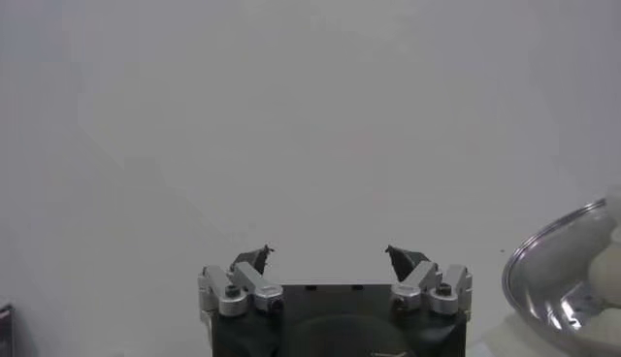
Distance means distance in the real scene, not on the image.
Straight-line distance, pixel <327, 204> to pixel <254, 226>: 0.150 metres.
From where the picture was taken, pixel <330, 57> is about 0.619 metres away.
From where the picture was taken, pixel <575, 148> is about 0.598 metres away.
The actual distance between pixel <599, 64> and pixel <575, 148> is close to 0.156 metres.
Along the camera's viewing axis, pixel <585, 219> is 0.364 metres out.
